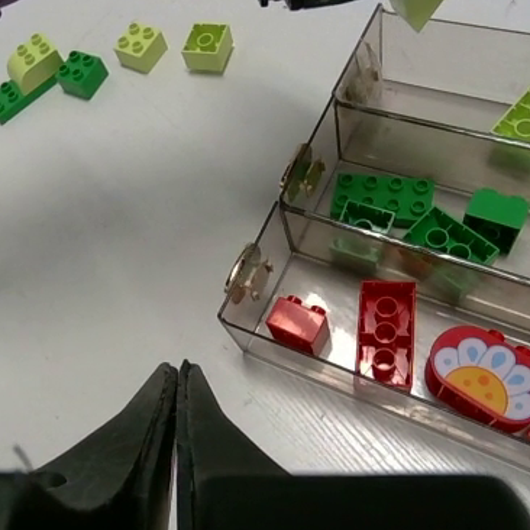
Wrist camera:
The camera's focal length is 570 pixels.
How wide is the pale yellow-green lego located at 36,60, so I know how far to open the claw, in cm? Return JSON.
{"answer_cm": 4.8}
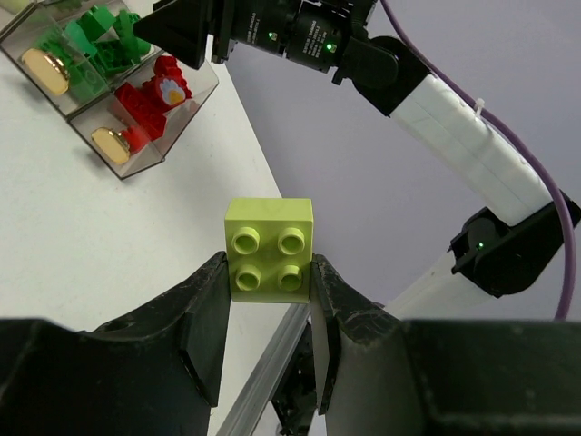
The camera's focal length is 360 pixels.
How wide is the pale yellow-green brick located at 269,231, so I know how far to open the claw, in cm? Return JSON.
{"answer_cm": 3.1}
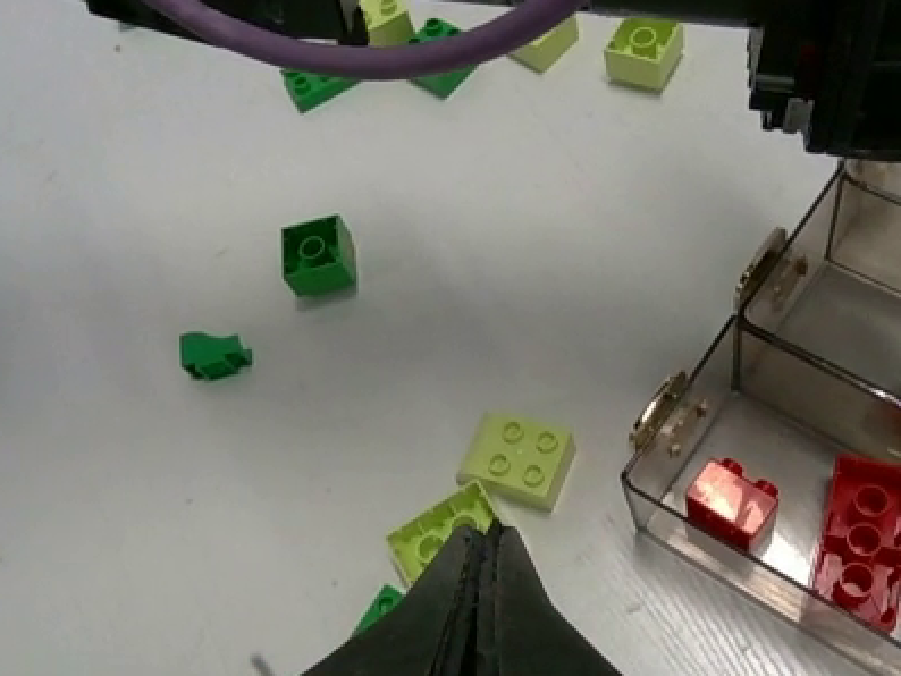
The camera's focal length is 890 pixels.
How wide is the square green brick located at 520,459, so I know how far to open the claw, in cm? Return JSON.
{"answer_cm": 4.4}
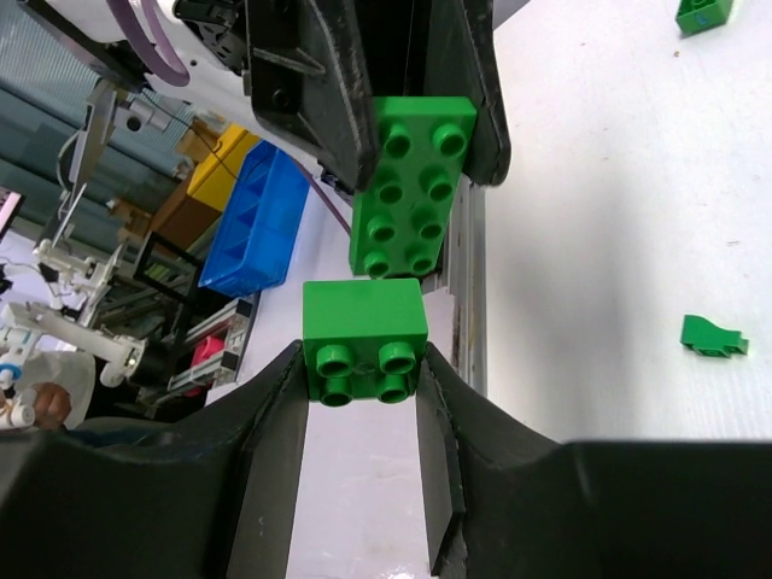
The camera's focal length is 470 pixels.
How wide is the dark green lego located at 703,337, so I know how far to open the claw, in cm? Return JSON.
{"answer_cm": 1.8}
